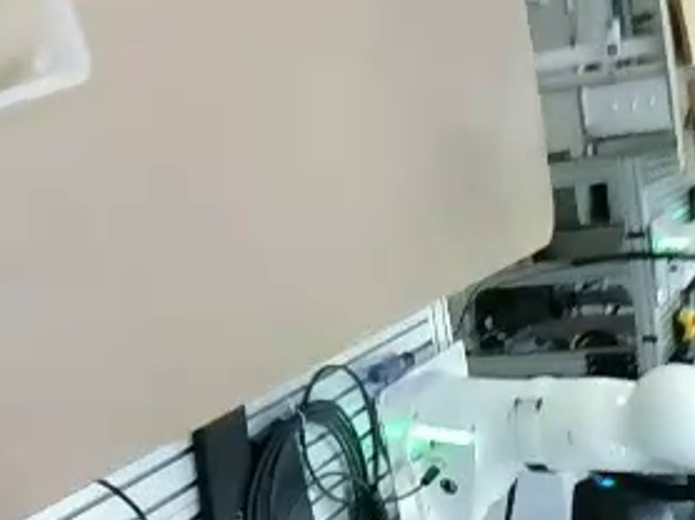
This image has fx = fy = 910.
Along the viewing direction, how far away is the point at (121, 216)? Answer in a sentence. From where the picture was taken, the point at (121, 216) is about 53.7 cm away.
The point at (461, 178) is how far from the camera? Answer in a sentence. In this image, the depth of the point at (461, 178) is roughly 93.8 cm.
So how far away from us is the point at (441, 98) in this picture? Answer in a sentence. In this image, the depth of the point at (441, 98) is roughly 91.3 cm.
Between the point at (103, 243) and the point at (581, 13), which is nearer the lens? Answer in a sentence. Checking the point at (581, 13) against the point at (103, 243), the one with less depth is the point at (103, 243).
For this image, determine the depth of the point at (121, 133). Answer in a sentence. The picture puts the point at (121, 133) at a depth of 54.2 cm.
Give the depth of the point at (168, 296) relative to the camera. Use a full sentence. The distance between the camera and the point at (168, 296) comes out to 56.6 cm.
